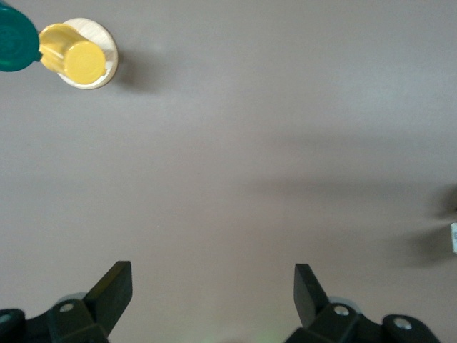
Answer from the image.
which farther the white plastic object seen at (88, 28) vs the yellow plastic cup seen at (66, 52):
white plastic object
